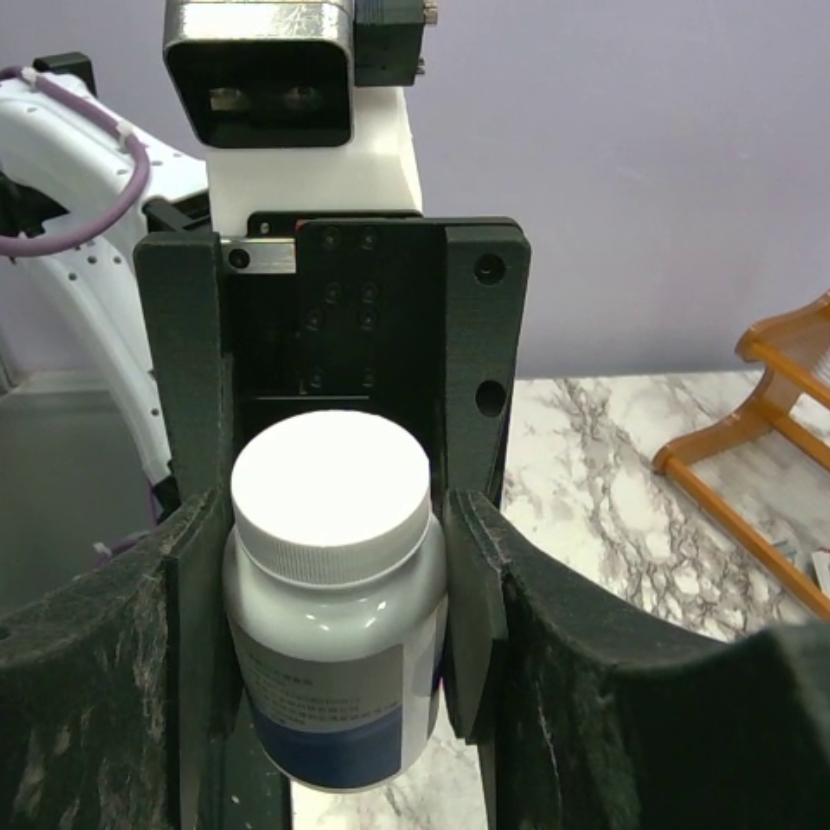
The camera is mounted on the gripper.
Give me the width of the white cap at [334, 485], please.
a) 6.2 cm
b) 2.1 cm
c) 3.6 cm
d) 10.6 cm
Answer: c
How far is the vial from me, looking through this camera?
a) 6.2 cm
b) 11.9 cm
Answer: b
